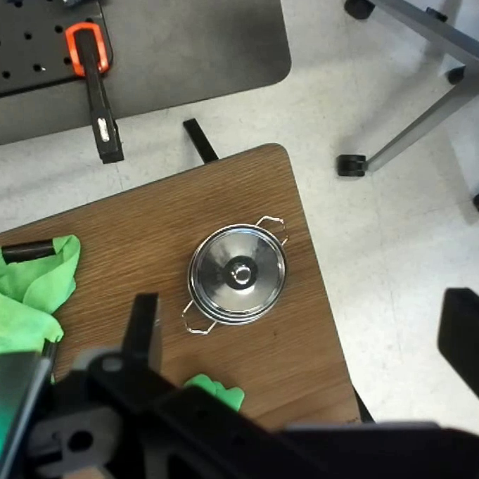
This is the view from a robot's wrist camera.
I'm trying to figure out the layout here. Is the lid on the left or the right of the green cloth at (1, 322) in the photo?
right
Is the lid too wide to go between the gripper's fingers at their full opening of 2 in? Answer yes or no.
yes
